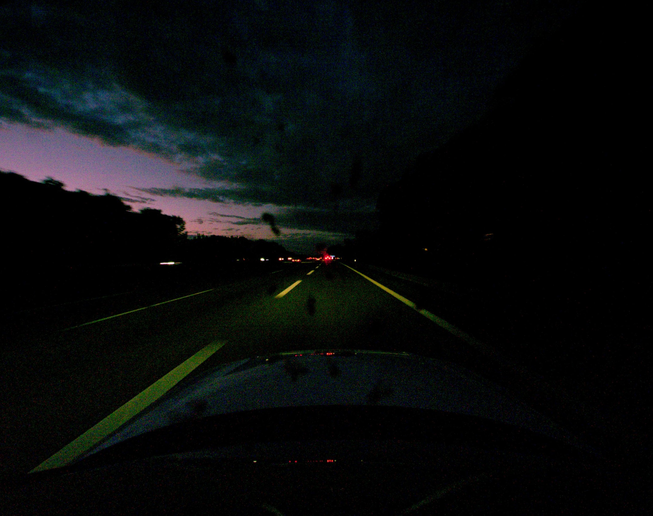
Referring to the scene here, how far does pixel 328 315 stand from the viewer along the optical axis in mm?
6325

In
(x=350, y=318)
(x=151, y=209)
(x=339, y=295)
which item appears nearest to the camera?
(x=350, y=318)

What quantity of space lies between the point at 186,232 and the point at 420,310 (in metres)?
83.9

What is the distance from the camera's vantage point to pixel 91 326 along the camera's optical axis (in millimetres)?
5709

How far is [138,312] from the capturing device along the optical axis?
7.02 metres

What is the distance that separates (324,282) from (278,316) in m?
8.07

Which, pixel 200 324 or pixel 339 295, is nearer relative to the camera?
pixel 200 324

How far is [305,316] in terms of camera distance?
6.24 meters

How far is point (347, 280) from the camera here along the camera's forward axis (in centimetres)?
1564

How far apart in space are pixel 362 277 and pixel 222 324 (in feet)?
42.3

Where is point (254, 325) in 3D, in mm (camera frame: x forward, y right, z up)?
(5571, -1755, -1545)

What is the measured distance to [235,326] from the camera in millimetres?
5482

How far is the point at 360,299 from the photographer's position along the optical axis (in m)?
8.74

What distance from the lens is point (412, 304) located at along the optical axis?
7.65 metres

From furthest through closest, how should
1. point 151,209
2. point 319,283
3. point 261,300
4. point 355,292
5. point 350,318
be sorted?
point 151,209
point 319,283
point 355,292
point 261,300
point 350,318

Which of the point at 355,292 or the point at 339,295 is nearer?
the point at 339,295

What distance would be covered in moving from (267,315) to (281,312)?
1.47 feet

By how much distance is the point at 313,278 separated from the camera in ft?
59.0

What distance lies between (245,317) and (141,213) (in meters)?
71.8

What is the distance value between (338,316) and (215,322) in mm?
2990

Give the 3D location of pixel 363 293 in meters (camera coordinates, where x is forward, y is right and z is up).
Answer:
(10.11, 1.33, -1.49)

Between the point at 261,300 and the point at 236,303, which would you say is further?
the point at 261,300

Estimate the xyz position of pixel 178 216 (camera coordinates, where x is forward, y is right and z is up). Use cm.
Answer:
(7283, -4542, 1175)
